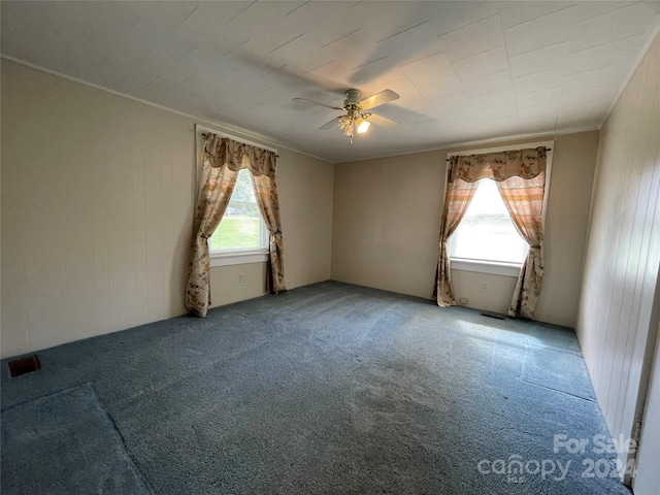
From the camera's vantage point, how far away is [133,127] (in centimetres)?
272

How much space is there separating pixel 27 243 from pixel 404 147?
4386mm

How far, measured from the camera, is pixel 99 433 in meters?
1.50

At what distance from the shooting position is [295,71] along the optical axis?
206 centimetres

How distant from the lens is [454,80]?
2.13m

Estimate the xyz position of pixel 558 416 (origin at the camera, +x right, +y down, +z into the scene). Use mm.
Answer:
(1510, 1115, 1746)

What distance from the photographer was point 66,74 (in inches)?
90.0

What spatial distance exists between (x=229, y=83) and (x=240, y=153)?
1282 mm

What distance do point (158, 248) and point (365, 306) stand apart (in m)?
2.75

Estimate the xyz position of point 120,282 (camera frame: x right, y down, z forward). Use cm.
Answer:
(-217, 36, 274)

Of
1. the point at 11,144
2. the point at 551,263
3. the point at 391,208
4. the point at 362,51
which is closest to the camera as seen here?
the point at 362,51

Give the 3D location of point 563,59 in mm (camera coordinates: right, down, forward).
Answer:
(1593, -1283, 1801)

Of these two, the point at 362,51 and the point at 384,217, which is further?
the point at 384,217

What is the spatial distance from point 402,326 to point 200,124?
346cm

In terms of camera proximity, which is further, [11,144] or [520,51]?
[11,144]

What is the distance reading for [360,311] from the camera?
362cm

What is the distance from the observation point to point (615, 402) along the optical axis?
5.22 feet

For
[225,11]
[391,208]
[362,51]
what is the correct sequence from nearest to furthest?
[225,11] < [362,51] < [391,208]

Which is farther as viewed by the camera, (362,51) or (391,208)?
(391,208)

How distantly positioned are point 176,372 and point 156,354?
0.42m

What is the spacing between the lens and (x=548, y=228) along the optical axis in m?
3.31

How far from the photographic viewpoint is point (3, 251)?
2094 mm

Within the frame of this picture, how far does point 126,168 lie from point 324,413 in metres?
2.95
